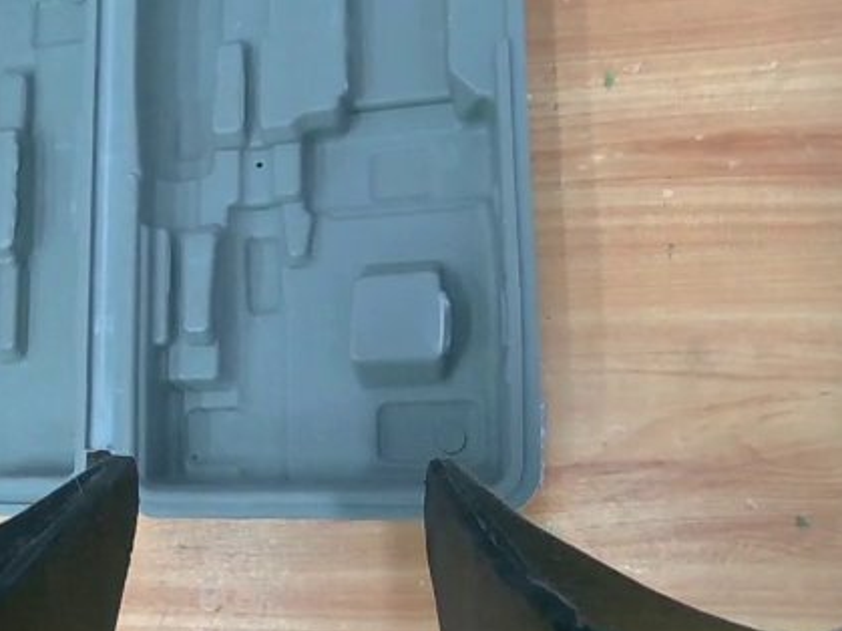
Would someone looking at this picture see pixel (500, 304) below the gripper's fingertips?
No.
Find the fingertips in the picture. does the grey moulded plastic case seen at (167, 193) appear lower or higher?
Higher.
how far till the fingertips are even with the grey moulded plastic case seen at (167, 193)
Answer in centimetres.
12.0 centimeters.
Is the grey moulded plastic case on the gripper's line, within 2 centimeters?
No.
